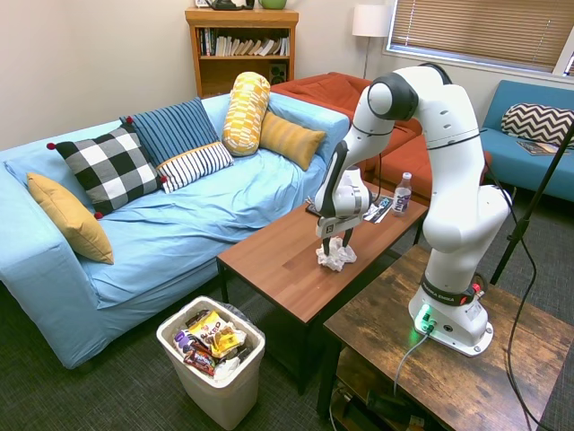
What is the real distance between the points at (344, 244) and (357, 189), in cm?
32.5
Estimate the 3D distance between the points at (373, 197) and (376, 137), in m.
0.226
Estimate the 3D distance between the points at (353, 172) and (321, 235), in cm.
24.6
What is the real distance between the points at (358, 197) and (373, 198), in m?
0.054
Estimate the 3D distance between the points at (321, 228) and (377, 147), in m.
0.366
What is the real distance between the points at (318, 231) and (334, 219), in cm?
15.5
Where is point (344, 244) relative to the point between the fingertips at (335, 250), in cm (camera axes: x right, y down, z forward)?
3.6, -2.0, 1.2
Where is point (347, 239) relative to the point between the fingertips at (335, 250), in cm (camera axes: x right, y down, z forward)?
4.3, -4.2, -1.1
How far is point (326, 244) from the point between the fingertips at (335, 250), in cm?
7.3
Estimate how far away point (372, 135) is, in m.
0.948
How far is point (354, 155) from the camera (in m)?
0.985
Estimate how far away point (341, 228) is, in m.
1.283
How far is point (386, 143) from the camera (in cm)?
97.1
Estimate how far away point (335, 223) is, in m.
1.256
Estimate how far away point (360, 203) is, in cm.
110.1
